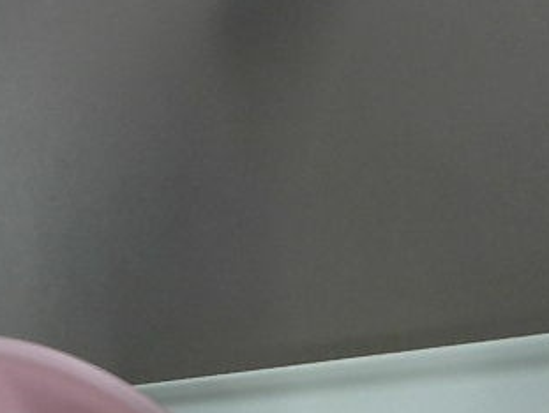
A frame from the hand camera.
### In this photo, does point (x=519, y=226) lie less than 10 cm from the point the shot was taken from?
No

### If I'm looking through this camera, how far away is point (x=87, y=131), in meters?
Close to 0.463 m.

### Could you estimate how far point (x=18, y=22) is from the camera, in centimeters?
51.2 cm or so.

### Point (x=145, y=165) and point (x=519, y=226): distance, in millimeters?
Around 199 mm.

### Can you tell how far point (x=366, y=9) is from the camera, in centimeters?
It's roughly 39.7 cm from the lens.

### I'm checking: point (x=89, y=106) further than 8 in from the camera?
Yes

